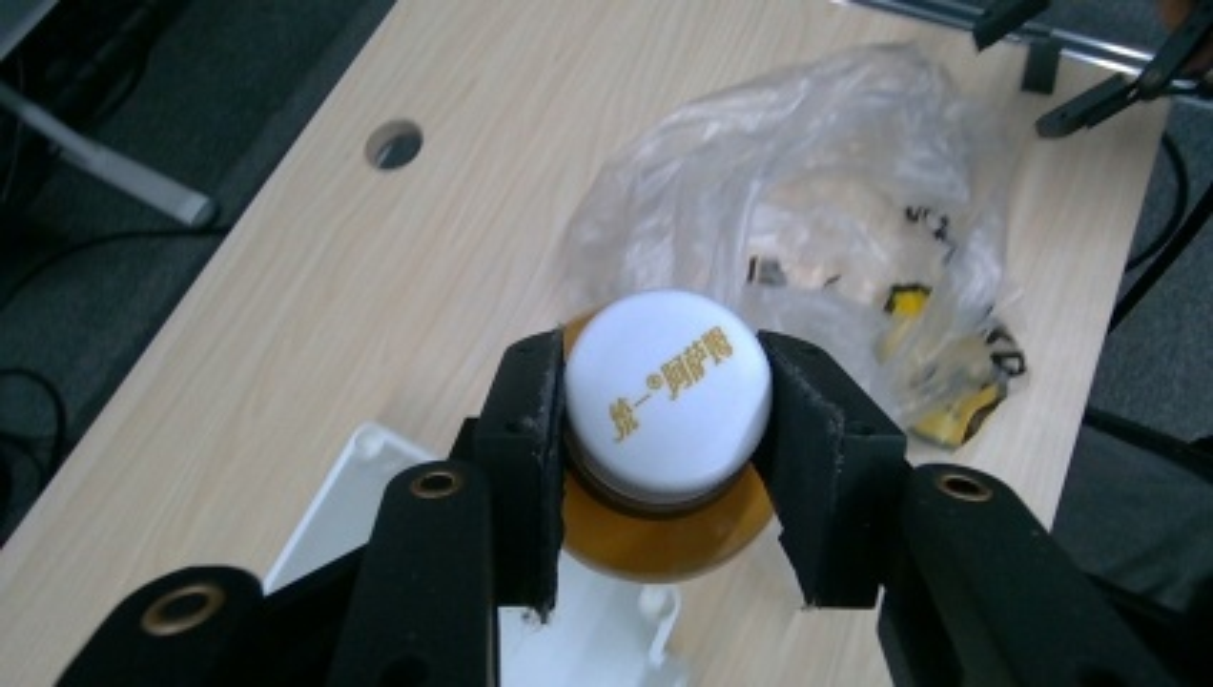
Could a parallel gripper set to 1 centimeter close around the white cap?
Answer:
nope
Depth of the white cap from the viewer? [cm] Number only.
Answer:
9.1
